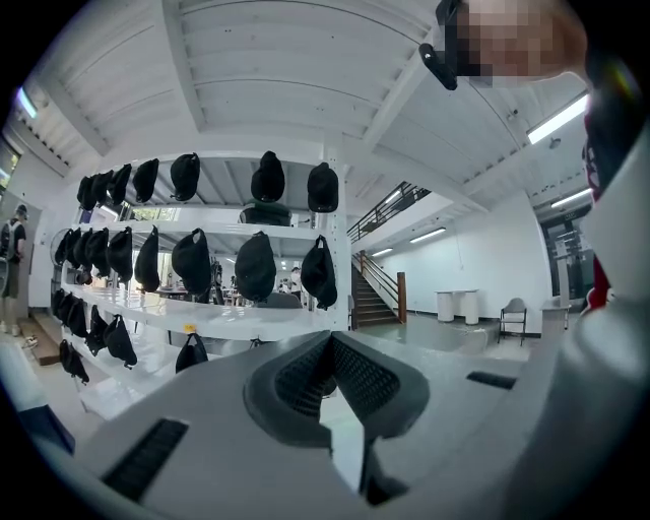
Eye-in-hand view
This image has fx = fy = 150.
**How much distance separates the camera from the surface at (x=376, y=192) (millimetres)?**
around 4221 mm

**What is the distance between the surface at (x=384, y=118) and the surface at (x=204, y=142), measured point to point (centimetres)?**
around 184.3 cm

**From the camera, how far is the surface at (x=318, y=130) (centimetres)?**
around 139.2 cm

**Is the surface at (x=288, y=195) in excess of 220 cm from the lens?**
nope

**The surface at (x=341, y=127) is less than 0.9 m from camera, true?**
nope

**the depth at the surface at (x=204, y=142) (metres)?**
around 1.130 m

